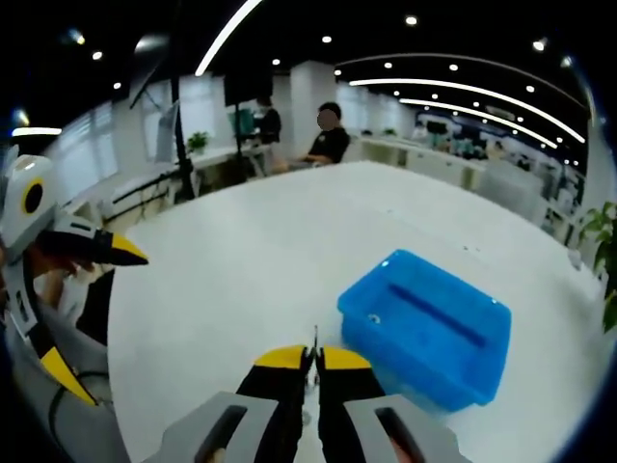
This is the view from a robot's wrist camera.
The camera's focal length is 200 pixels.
Q: What's farther from the viewpoint: pixel <358, 143> or pixel <436, 367>?
A: pixel <358, 143>
Q: Give the pixel coordinates of the blue container.
A: <429, 323>
Q: Work out how far pixel <329, 161> is from the camera's viewpoint.
A: 173.4 cm
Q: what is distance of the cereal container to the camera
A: not in frame
